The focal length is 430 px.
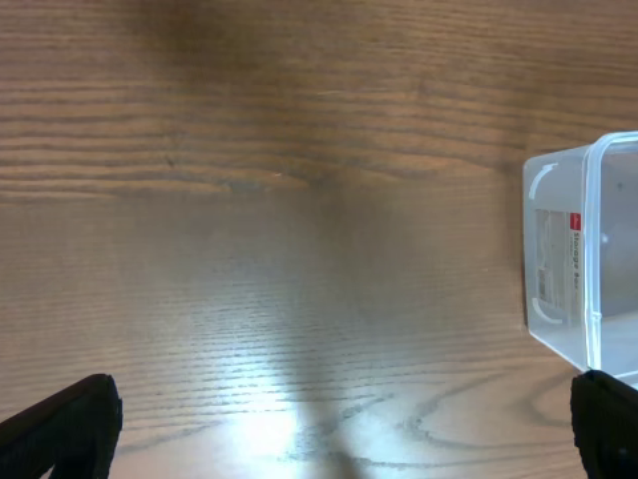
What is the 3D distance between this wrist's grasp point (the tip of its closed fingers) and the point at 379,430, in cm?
31.0

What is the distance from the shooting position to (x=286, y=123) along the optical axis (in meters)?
0.332

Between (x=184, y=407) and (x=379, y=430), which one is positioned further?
(x=379, y=430)

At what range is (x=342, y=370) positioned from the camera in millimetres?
361

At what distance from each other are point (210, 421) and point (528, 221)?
31.4 centimetres

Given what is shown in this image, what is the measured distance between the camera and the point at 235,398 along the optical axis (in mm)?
352

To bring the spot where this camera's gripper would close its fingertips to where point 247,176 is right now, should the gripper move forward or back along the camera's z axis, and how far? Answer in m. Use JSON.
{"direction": "forward", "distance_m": 0.238}

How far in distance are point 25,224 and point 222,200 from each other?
13.2 cm

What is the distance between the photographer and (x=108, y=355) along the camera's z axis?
335 mm

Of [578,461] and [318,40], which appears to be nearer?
[578,461]

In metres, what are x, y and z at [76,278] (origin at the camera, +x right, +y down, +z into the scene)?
(-0.172, 0.028, 0.326)

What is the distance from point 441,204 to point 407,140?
0.199ft

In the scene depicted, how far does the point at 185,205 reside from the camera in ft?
1.082

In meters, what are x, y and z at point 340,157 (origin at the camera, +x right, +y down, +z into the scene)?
(0.018, -0.064, 0.340)

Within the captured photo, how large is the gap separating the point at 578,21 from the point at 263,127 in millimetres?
288

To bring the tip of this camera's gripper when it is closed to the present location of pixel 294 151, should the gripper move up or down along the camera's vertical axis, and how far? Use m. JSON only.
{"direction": "up", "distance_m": 0.102}

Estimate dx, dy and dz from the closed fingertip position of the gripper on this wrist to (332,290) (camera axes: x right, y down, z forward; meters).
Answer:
(0.003, 0.007, 0.257)

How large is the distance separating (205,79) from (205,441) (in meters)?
0.278

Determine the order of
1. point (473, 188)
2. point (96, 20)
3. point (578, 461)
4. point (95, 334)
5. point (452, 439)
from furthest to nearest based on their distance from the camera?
point (452, 439), point (473, 188), point (95, 334), point (96, 20), point (578, 461)

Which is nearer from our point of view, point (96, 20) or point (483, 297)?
point (96, 20)

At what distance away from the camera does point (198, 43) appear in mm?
318

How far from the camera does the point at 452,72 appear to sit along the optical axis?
34.3cm

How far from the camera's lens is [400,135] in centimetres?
34.4

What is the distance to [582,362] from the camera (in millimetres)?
291

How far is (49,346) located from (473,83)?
0.382 metres

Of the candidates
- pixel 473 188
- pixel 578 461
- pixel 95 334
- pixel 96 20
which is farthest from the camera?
pixel 473 188

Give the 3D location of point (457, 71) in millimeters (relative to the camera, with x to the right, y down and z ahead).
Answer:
(114, -138, 344)
